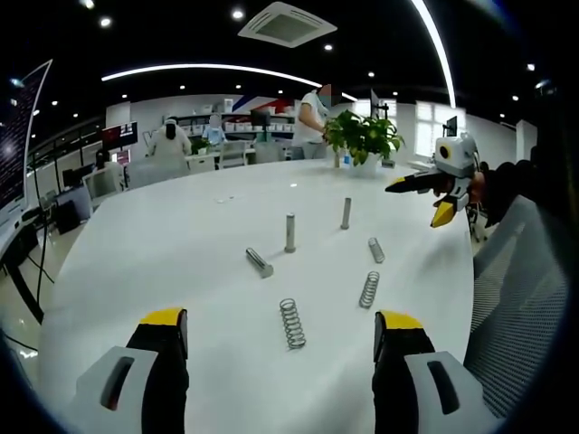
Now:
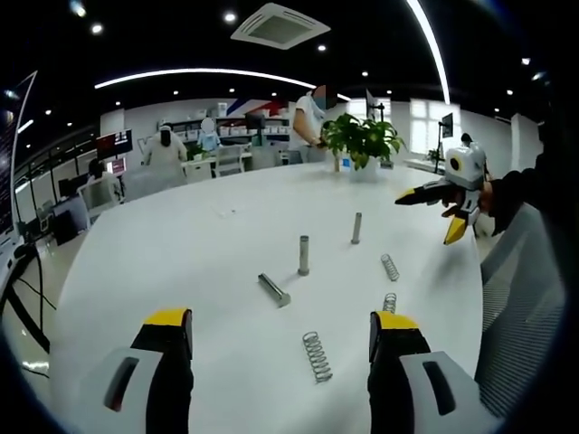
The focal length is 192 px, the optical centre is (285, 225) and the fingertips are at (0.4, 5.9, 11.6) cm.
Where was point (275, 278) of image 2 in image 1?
[261, 253]
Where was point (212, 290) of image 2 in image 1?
[201, 264]
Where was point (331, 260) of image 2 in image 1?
[320, 243]
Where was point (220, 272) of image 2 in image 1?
[211, 248]
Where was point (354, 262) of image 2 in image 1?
[342, 245]
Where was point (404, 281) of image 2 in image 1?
[390, 263]
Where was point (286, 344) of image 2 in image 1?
[264, 310]
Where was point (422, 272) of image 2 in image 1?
[409, 256]
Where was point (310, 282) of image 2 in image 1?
[296, 258]
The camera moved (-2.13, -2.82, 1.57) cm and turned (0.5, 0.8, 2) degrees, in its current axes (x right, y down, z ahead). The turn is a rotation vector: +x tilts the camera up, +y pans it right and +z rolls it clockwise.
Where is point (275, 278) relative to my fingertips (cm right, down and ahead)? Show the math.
In image 1: (261, 253)
Lens distortion: small
Corrected for the turn = (261, 253) rotated by (-0.5, -0.8, -2) degrees = (259, 256)
Shift in y = 256 - 278 = -22 px
Pixels from centre = 256 - 225 = 31 px
Depth = (focal length * move down - pixels from centre * move ahead) / shift = (192 * (-2.82) - 31 * 1.57) / (-22) = (-541.44 - 48.67) / (-22) = -590.11 / (-22) = 26.8 cm
Right of the camera: about -1.5 cm
Down from the camera: about 7.6 cm
From the fingertips = (right, down, depth) - fingertips = (-1.5, 7.6, 26.8) - (0.4, 5.9, 11.6) = (-1.9, 1.7, 15.2) cm
Between the fingers? no
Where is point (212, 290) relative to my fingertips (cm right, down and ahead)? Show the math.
In image 1: (201, 264)
Lens distortion: too large to triangulate
Depth by eye: about 23.4 cm
Right of the camera: about -9.8 cm
Down from the camera: about 8.8 cm
From the fingertips = (right, down, depth) - fingertips = (-9.8, 8.8, 23.4) - (0.4, 5.9, 11.6) = (-10.2, 2.9, 11.8) cm
Between the fingers? no
